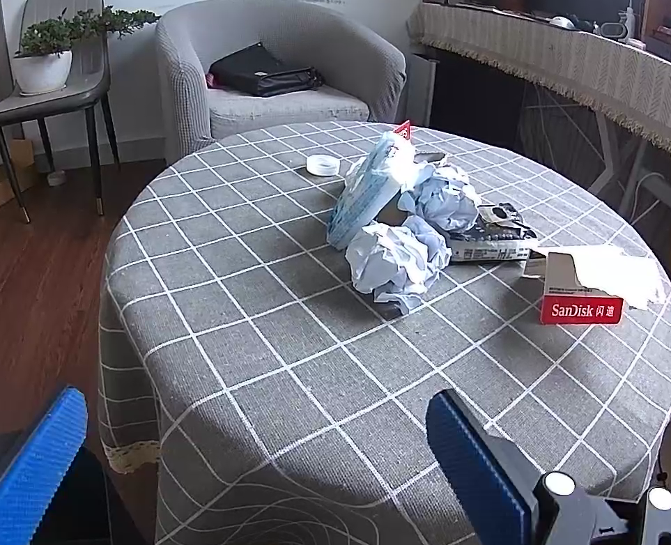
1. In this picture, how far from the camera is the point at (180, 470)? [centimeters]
19.0 cm.
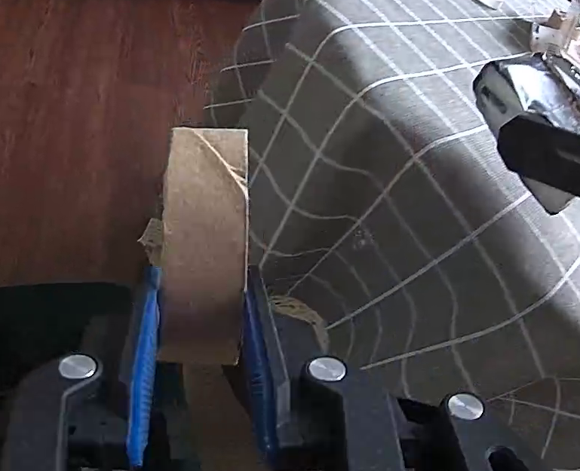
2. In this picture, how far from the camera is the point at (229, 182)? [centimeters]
11.4 cm.
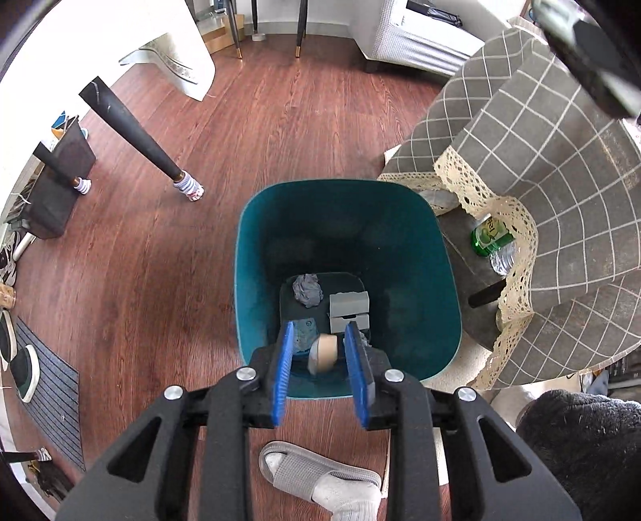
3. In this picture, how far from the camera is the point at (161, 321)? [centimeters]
46.5 cm.
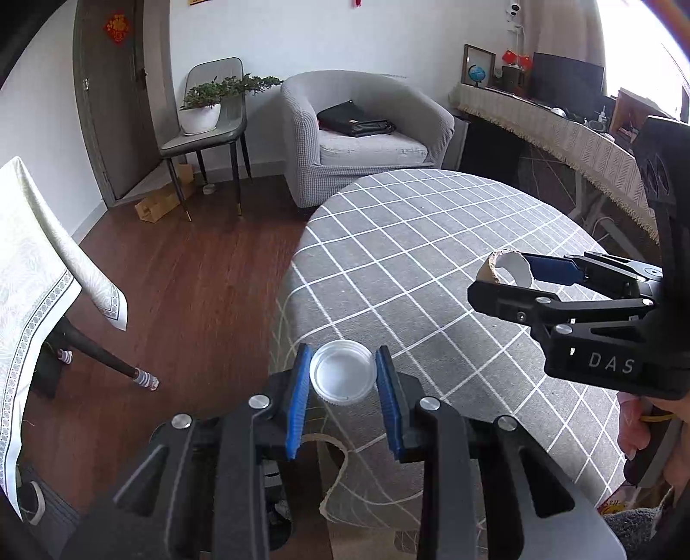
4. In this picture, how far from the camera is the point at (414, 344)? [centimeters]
17.1 cm.
